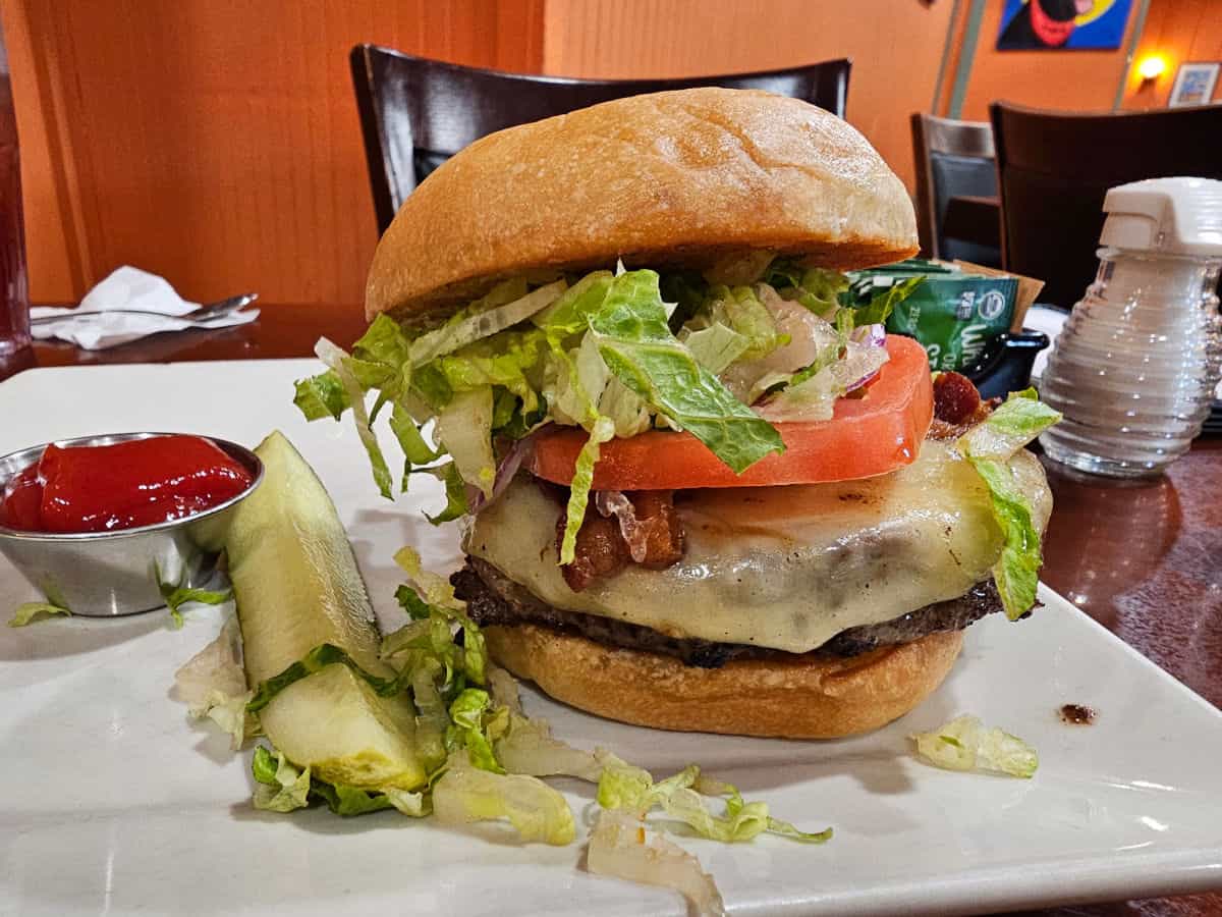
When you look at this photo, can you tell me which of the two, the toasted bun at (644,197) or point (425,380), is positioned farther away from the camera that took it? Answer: point (425,380)
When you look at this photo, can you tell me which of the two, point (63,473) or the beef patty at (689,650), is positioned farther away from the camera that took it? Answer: point (63,473)
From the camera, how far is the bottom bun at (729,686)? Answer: 20.8 centimetres
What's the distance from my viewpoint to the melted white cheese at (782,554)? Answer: 20.1 centimetres
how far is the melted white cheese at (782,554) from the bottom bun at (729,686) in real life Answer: 2.9 centimetres
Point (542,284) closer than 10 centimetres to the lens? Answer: no
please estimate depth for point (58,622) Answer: 23.8 centimetres
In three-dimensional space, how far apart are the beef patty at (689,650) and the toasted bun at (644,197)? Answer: 8.5 centimetres
